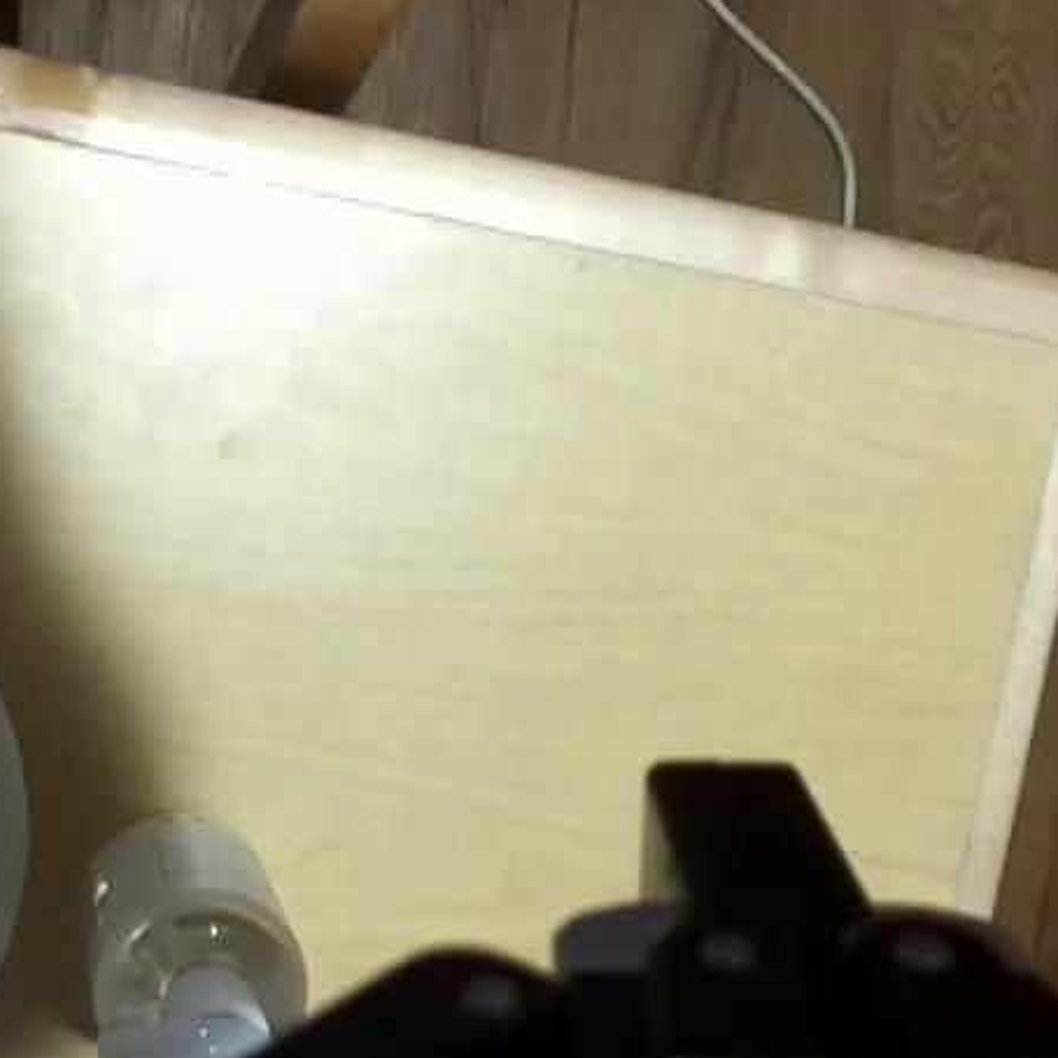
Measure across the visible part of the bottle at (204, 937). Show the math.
True size ≈ 5.3 cm
Opposite edges: (91, 988), (276, 905)
Size in the image = √((276 - 91)² + (988 - 905)²) = 203 px
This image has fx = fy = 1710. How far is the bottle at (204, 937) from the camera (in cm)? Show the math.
Distance = focal length · true size / size in the image = 1710 · 5.3 / 203 = 44.6 cm
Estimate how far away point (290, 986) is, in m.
0.456
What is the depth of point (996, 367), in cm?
59.1
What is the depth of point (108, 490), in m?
0.526
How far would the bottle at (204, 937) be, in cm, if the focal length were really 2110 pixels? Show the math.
Distance = focal length · true size / size in the image = 2110 · 5.3 / 203 = 55.1 cm
